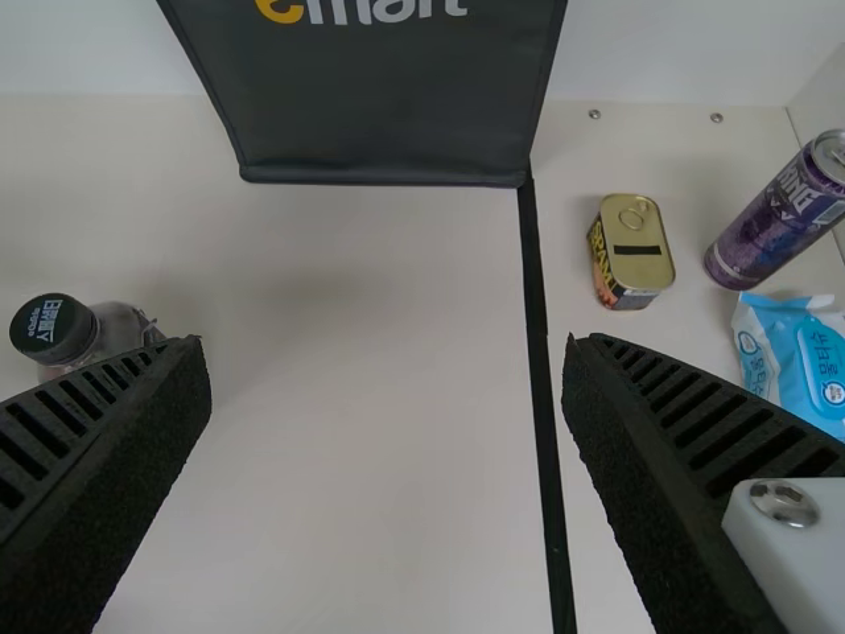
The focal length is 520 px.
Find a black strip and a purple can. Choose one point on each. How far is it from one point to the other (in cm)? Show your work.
Black strip: pixel (530, 231), depth ~ 51.8 cm
Purple can: pixel (799, 208), depth ~ 38.7 cm
Difference across the image ~ 17.7 cm
Depth difference = 51.8 - 38.7 = 13.1 cm
Straight-line distance = sqrt(difference across the image**2 + depth difference**2) = sqrt(17.7**2 + 13.1**2) = 22.0 cm
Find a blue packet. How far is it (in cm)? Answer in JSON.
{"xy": [790, 342], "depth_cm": 41.4}
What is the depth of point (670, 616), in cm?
6.8
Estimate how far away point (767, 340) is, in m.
0.426
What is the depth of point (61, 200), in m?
0.527
